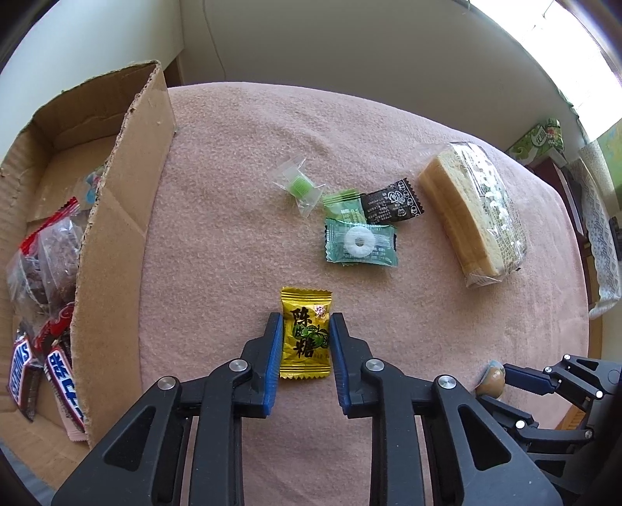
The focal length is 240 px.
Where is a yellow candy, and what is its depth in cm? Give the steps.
Position in the image: (305, 337)
Opposite edges: (305, 379), (306, 288)
Size in the image = √((306 − 305)² + (379 − 288)²) = 91 px
Real size ≈ 4.8 cm
Depth = focal length × real size / size in the image = 240 × 4.8 / 91 = 12.7 cm
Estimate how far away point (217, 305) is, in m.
0.132
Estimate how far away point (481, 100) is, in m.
0.480
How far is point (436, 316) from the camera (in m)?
0.155
